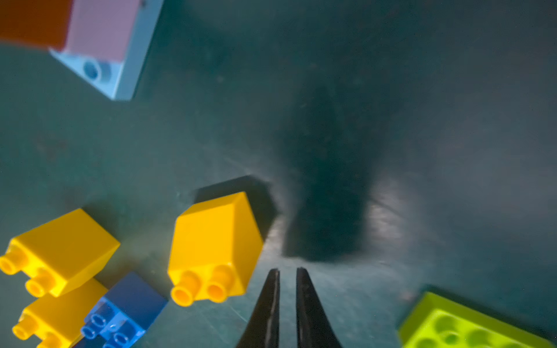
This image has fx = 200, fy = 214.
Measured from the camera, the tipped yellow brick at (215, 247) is 78 mm away.
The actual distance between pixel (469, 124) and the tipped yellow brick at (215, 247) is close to 110 mm.
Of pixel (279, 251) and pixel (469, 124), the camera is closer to pixel (469, 124).
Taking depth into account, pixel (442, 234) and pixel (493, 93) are 57 mm apart.
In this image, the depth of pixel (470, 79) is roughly 72 mm.
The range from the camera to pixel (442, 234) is 90 mm.
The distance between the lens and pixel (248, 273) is 84 mm.
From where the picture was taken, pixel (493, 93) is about 72 mm away.
